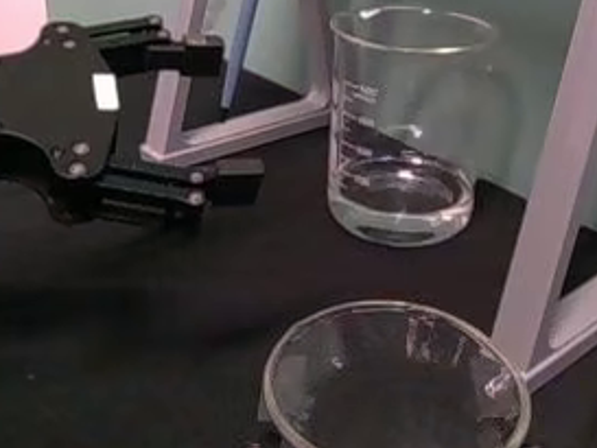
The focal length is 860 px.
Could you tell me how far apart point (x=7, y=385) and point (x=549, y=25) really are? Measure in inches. Around 14 in.
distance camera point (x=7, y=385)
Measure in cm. Around 38 cm.
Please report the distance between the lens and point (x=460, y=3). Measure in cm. Around 54 cm.
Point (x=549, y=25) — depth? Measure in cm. Around 49 cm.
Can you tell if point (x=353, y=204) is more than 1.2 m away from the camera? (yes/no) No.
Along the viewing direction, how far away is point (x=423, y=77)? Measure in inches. Around 17 in.
